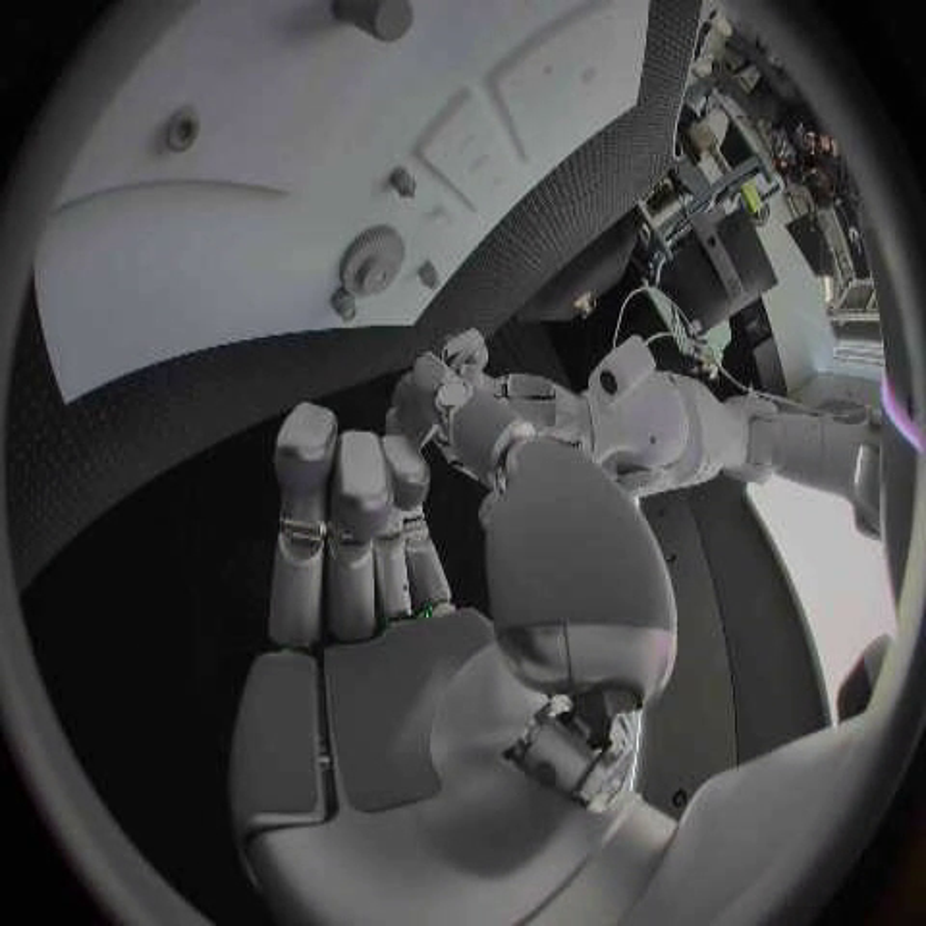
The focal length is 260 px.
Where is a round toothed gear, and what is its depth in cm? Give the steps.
Position in the image: (375, 259)
Edge pixels: (345, 289), (399, 236)
Size in pixels = sqrt((399 - 345)**2 + (289 - 236)**2) = 76 px
Actual size ~ 5.7 cm
Depth = focal length * actual size / size in pixels = 260 * 5.7 / 76 = 19.5 cm
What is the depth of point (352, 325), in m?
0.259
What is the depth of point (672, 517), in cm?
212.3
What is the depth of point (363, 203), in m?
0.139
